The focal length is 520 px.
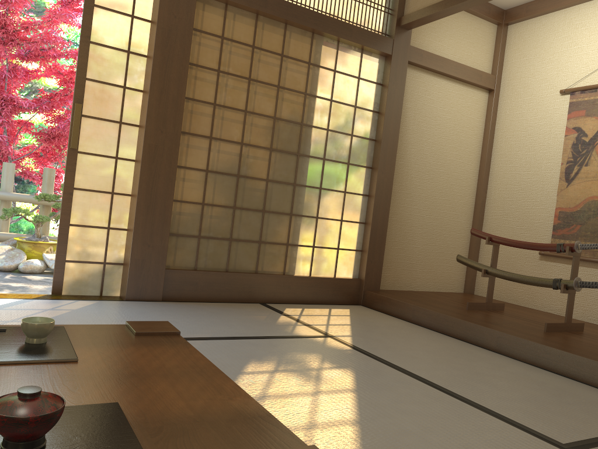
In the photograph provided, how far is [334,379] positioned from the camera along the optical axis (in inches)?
93.1

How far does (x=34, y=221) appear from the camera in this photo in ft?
16.6

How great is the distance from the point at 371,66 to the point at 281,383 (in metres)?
3.21

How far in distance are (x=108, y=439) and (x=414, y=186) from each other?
438cm

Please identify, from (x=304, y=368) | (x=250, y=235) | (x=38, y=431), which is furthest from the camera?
(x=250, y=235)

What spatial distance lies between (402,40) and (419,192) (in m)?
1.40

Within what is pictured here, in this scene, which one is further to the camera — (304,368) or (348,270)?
(348,270)

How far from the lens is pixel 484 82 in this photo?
5.17 metres

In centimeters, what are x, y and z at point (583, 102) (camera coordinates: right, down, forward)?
(247, -106, 449)

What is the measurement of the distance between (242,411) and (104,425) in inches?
10.2

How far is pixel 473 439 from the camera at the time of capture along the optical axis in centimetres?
187

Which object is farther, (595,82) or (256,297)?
(595,82)

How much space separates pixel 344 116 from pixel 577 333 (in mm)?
2461

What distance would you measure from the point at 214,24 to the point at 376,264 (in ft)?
7.90

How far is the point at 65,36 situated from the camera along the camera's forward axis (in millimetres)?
9022

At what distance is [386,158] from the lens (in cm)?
462

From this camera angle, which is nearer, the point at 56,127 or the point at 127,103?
the point at 127,103

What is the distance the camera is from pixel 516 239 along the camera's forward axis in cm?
496

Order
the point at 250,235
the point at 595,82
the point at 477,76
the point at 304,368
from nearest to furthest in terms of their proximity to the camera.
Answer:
the point at 304,368 < the point at 250,235 < the point at 595,82 < the point at 477,76

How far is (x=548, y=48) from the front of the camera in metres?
4.86

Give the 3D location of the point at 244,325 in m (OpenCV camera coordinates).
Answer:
(-0.34, 0.63, 3.24)

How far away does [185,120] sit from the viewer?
3778mm

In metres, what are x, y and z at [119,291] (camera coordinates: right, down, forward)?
(-1.30, 0.48, 3.74)
